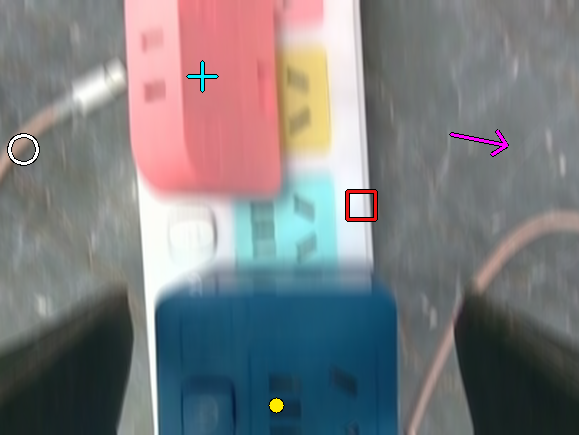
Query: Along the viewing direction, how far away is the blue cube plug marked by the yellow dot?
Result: 0.148 meters
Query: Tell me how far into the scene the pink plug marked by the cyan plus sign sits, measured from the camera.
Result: 0.159 meters
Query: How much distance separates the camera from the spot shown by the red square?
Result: 0.205 meters
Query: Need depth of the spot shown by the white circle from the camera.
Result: 0.243 meters
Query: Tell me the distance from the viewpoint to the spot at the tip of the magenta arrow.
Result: 0.231 meters
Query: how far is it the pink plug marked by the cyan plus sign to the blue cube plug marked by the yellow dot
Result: 0.084 meters
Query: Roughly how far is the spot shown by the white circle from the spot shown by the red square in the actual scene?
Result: 0.135 meters
